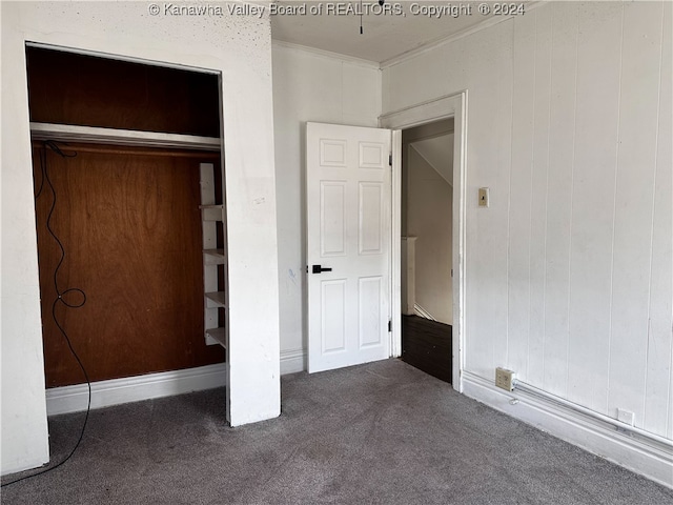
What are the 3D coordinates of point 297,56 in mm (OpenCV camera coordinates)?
(-313, -1557, 3650)

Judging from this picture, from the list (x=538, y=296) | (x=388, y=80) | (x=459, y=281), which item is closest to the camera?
(x=538, y=296)

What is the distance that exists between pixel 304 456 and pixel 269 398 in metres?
0.54

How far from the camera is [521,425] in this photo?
2.83 meters

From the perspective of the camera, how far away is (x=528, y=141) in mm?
2826

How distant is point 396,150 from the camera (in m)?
4.07

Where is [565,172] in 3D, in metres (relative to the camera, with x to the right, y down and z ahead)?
(1.30, -0.46, 2.62)

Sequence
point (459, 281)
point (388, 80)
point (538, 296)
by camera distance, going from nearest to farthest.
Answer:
point (538, 296), point (459, 281), point (388, 80)

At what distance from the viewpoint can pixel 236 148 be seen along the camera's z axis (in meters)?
2.74

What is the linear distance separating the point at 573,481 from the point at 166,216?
2965 mm

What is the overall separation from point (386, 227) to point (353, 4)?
71.0 inches

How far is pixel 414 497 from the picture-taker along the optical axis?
2.12 m

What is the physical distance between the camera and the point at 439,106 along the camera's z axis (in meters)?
3.47

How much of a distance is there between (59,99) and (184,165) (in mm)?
857

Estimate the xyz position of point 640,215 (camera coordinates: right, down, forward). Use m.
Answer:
(1.50, -0.18, 2.27)

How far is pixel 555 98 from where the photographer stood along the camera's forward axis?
266cm

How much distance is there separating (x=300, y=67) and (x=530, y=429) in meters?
3.07

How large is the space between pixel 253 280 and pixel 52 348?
1458 millimetres

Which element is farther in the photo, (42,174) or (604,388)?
(42,174)

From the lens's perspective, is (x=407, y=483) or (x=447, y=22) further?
(x=447, y=22)

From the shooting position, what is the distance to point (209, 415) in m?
3.00

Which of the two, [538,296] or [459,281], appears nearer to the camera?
[538,296]

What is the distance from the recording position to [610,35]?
238 cm
